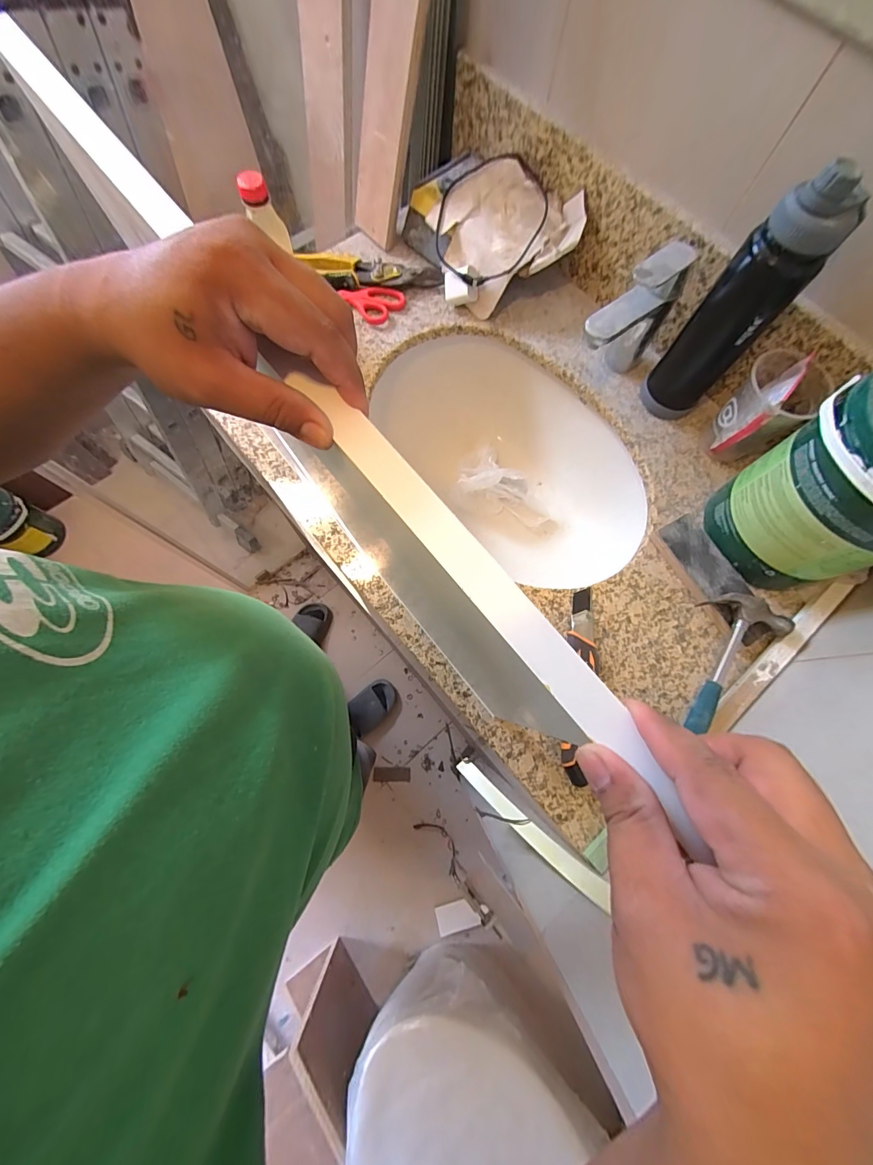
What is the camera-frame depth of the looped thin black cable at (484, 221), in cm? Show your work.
Opposite edges: (492, 157), (491, 281)
Actual span across the view ≈ 18.1 cm
Apparent span = sqrt((492 - 491)^2 + (281 - 157)^2) = 124 px
Focal length ≈ 400 px
Distance = focal length * actual span / apparent span = 400 * 18.1 / 124 = 58.4 cm
